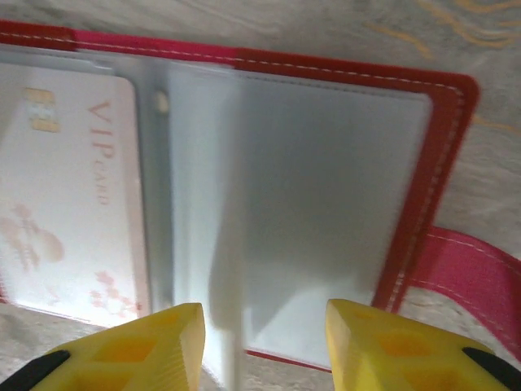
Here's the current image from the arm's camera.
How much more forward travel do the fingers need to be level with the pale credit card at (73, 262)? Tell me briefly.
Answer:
Approximately 1.8 cm.
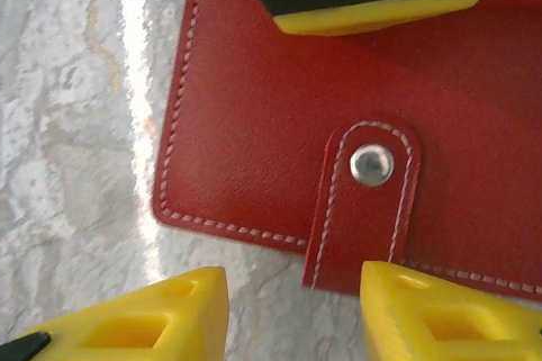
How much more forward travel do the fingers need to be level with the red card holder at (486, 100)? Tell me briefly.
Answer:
Approximately 2.5 cm.
